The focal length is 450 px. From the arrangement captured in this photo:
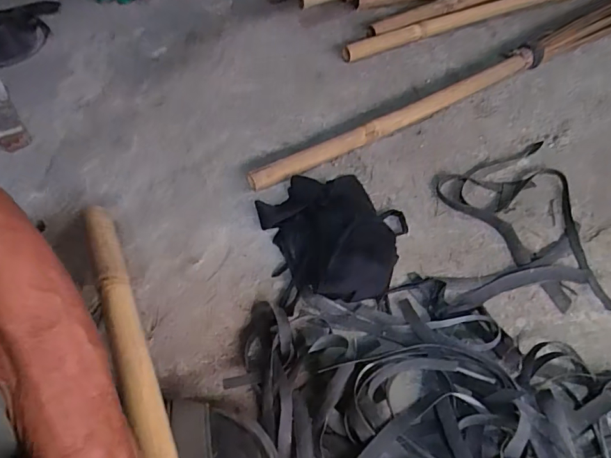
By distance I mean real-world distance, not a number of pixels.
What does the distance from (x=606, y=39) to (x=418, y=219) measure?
0.614m

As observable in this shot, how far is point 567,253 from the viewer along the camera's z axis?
1.937 ft

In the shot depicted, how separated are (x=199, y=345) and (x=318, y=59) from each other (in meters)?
0.610

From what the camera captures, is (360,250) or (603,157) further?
(603,157)

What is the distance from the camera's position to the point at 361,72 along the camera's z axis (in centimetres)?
84.9

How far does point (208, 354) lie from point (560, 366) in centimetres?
40.1

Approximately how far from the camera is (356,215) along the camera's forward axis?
1.925 feet

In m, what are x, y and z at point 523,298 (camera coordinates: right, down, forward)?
(0.267, 0.085, 0.553)

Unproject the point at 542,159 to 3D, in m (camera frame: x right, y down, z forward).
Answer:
(0.364, -0.107, 0.697)

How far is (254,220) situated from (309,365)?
211 mm

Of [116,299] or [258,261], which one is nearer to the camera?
[116,299]

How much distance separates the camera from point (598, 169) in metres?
0.688

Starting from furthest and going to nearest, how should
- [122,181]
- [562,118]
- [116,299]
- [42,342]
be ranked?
[562,118], [122,181], [116,299], [42,342]

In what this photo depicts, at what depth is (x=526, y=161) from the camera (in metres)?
0.696

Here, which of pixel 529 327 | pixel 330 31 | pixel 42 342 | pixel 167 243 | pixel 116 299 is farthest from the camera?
pixel 330 31

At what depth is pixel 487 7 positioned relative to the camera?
930mm

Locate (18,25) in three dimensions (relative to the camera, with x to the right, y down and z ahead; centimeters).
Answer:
(-61.8, -43.8, 97.6)

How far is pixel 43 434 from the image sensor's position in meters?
0.272

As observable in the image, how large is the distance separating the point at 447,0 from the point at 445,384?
754 millimetres

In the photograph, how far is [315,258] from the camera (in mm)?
565

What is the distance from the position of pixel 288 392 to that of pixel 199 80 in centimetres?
59.7

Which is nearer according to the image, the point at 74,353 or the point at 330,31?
the point at 74,353

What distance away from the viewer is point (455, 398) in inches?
18.48
